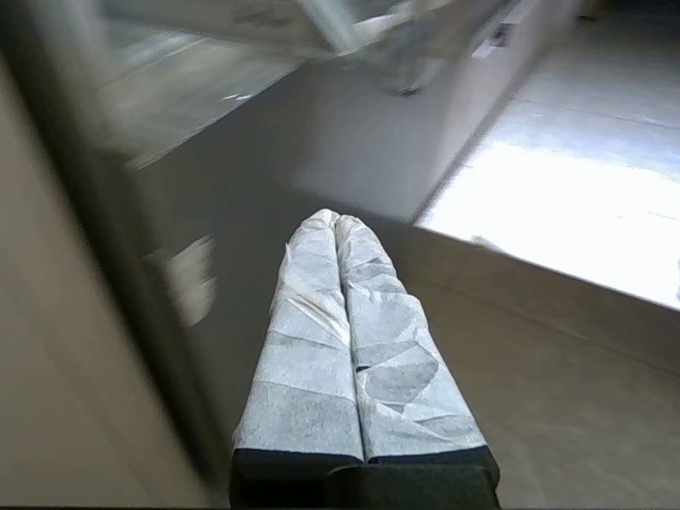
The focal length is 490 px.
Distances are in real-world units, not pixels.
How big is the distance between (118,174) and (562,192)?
1444 mm

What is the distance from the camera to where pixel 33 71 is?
32.7 cm

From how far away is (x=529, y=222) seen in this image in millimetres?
1446

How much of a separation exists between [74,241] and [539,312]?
109.2 centimetres

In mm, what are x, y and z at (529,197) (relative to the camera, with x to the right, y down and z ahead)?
(564, -174, 1517)

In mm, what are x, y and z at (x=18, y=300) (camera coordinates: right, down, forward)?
(-271, 39, 380)

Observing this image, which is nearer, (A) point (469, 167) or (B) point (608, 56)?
(A) point (469, 167)

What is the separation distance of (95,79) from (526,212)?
1330 mm

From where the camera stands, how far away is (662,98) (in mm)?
1913

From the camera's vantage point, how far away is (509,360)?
1.128 metres

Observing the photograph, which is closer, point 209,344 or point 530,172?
point 209,344

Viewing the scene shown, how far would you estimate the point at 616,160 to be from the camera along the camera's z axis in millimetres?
1647

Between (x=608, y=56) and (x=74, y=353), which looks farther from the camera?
(x=608, y=56)

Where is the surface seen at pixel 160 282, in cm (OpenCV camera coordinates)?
(-16.6, 2.6, 43.2)

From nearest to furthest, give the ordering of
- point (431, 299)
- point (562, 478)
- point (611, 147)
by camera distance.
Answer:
point (562, 478) → point (431, 299) → point (611, 147)

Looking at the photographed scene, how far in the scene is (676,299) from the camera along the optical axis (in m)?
1.250

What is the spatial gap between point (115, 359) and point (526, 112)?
1747 mm

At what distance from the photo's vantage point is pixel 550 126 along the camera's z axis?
1.782 metres

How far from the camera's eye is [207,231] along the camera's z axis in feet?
1.426

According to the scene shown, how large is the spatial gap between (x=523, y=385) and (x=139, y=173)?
38.38 inches

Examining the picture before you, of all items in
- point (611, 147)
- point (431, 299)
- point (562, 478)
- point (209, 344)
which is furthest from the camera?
point (611, 147)

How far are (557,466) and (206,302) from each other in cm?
81.2

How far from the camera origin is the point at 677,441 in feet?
3.293
